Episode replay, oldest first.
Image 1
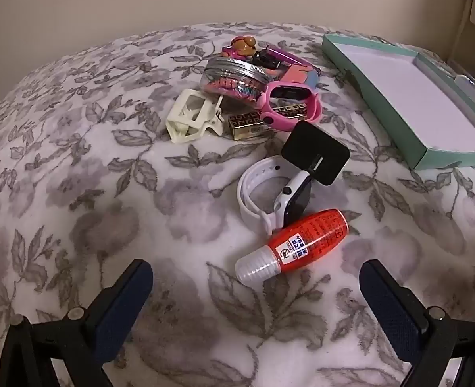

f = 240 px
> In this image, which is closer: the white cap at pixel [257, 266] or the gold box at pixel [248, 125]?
The white cap
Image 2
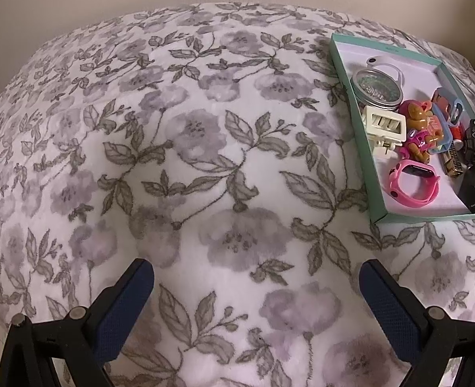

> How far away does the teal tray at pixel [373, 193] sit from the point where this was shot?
200 mm
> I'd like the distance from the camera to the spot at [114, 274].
202 mm
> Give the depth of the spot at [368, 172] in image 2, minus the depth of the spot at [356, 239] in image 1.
56 mm
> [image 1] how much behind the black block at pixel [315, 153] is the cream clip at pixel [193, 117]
58 mm
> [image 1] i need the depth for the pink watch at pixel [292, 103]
227 mm
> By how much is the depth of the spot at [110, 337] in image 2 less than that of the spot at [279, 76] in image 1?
198 mm
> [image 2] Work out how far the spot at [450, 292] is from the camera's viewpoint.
164 mm
